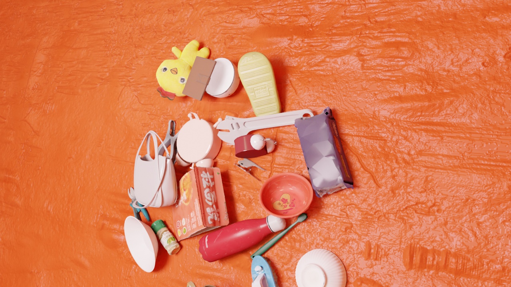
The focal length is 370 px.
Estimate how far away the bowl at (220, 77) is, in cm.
105.9
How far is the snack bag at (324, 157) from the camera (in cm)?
87.4
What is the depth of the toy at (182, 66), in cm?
113.2
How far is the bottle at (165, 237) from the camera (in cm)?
107.5
